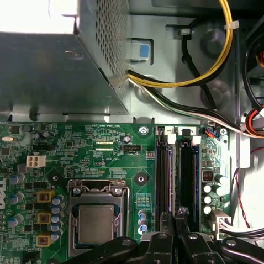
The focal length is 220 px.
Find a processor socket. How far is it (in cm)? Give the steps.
Location: (97, 221)
Edge pixels: (76, 224), (114, 224)
Span in the image = 114 - 76 = 38 px
Physical span ≈ 3.1 cm
Depth = focal length × physical span / span in the image = 220 × 3.1 / 38 = 17.9 cm
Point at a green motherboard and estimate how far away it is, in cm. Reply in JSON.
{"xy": [122, 160], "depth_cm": 19.6}
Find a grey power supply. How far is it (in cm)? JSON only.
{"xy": [45, 72], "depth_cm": 8.6}
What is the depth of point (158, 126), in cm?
19.6
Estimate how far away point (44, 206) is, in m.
0.189
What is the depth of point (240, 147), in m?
0.207
